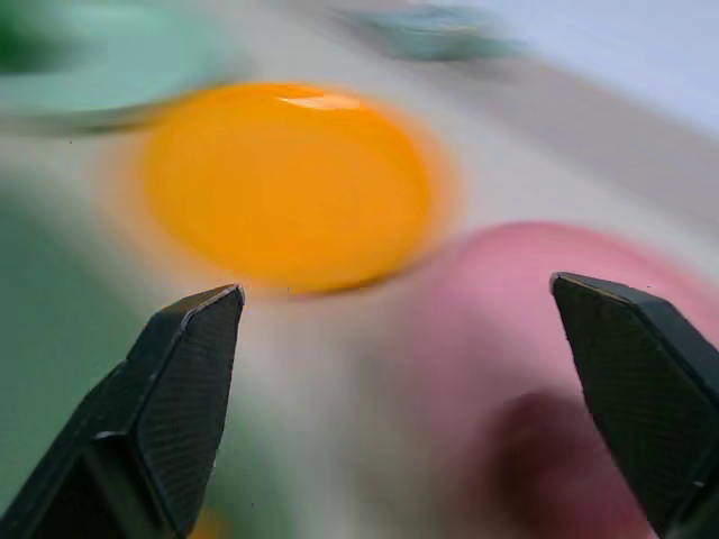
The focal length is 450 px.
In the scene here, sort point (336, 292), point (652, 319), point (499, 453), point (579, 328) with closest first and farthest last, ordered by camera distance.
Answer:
point (652, 319) → point (579, 328) → point (499, 453) → point (336, 292)

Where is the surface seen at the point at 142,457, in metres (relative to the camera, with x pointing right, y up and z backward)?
(-0.028, -0.025, -0.059)

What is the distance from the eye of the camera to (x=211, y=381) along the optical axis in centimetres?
8.1

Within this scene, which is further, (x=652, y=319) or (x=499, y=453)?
(x=499, y=453)

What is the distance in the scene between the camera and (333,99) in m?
0.341

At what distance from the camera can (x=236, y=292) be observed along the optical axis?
10.0 centimetres

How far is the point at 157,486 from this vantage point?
0.062 meters

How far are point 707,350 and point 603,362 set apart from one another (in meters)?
0.019

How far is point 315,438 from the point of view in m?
0.178

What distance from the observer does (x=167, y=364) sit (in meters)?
0.065

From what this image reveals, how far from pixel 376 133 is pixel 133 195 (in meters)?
0.172

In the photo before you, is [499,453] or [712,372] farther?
[499,453]

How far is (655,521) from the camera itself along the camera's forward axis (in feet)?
0.227

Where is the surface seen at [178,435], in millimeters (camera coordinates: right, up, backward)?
(-27, -25, -67)

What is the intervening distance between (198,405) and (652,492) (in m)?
0.075

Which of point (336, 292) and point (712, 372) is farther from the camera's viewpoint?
point (336, 292)

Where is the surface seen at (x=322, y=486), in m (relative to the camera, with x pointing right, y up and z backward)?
(-0.012, -0.082, -0.165)

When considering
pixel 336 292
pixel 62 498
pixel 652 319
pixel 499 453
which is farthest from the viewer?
pixel 336 292

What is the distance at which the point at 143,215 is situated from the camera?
9.96 inches

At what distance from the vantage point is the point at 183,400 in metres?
0.069

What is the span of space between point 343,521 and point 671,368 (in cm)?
13.1

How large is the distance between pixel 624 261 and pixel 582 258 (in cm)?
2.8

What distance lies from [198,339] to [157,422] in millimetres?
17
